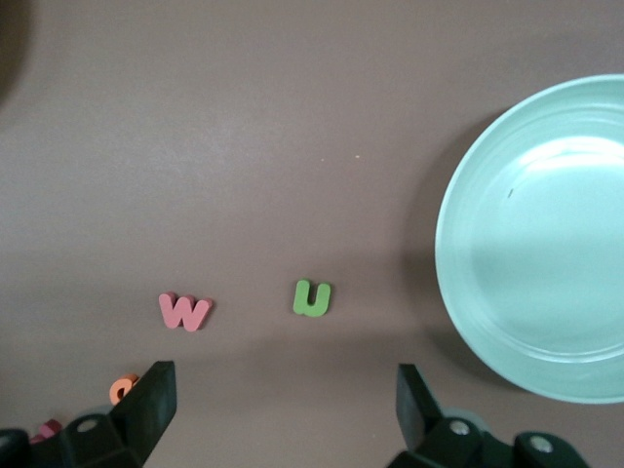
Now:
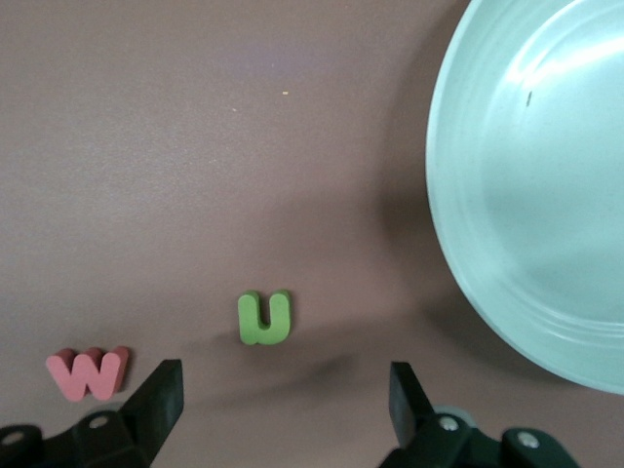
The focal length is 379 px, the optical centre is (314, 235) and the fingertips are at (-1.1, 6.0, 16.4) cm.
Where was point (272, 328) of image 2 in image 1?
[315, 306]
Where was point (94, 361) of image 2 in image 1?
[191, 303]
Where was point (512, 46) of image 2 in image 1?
[506, 158]
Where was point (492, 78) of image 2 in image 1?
[490, 175]
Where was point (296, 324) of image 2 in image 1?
[332, 307]
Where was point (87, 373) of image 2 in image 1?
[184, 311]
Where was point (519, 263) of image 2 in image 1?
[490, 304]
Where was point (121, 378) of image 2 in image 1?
[203, 320]
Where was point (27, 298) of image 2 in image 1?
[154, 252]
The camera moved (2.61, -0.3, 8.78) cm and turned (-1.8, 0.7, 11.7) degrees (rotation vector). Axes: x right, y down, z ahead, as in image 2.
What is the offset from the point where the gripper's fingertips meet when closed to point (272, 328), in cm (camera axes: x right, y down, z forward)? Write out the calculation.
In image 1: (315, 306)
Lens distortion: small
Corrected for the turn = (315, 306) rotated by (1.8, -0.7, -11.7) degrees = (323, 293)
Parallax in x = 323 - 272 = 51 px
Pixels from centre = 323 - 314 = 9 px
Depth = (focal length * move right - pixels from centre * move ahead) / parallax = (379 * 2.61 - 9 * 8.78) / 51 = (989.19 - 79.02) / 51 = 910.17 / 51 = 17.8 cm
Right of the camera = (x - centre x) * depth / focal length = (272 - 314) * 17.8 / 379 = -2.0 cm
Down from the camera = (y - centre y) * depth / focal length = (328 - 235) * 17.8 / 379 = 4.4 cm
Offset = (right, down, depth) - fingertips = (-2.0, 4.4, 17.8) - (-1.1, 6.0, 16.4) = (-0.9, -1.6, 1.4) cm
Would closing now pinch that exact spot? no
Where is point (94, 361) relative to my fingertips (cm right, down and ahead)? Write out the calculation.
In image 1: (191, 303)
Lens distortion: small
Corrected for the turn = (191, 303) rotated by (1.8, -0.7, -11.7) degrees = (202, 315)
Parallax in x = 202 - 94 = 108 px
Pixels from centre = 202 - 314 = -112 px
Depth = (focal length * move right - pixels from centre * move ahead) / parallax = (379 * 2.61 - (-112) * 8.78) / 108 = (989.19 - (-983.36)) / 108 = 1972.55 / 108 = 18.3 cm
Right of the camera = (x - centre x) * depth / focal length = (94 - 314) * 18.3 / 379 = -10.6 cm
Down from the camera = (y - centre y) * depth / focal length = (361 - 235) * 18.3 / 379 = 6.1 cm
Offset = (right, down, depth) - fingertips = (-10.6, 6.1, 18.3) - (-1.1, 6.0, 16.4) = (-9.5, 0.1, 1.9) cm
Would closing now pinch that exact spot? no
